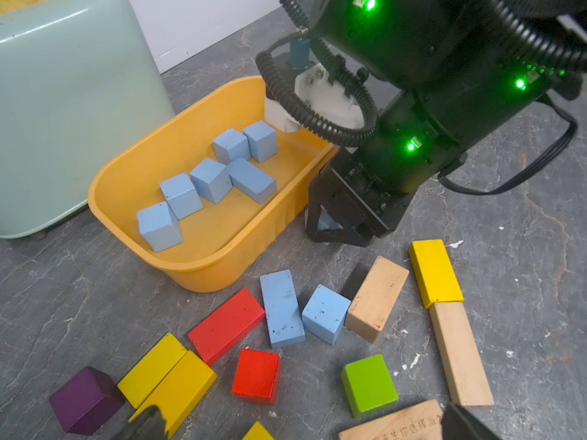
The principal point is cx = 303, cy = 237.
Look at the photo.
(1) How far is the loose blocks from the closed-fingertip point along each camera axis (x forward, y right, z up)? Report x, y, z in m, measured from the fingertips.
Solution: [0.117, -0.034, -0.038]
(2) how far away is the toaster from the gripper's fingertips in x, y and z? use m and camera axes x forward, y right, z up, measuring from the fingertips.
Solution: [0.150, -0.235, 0.151]
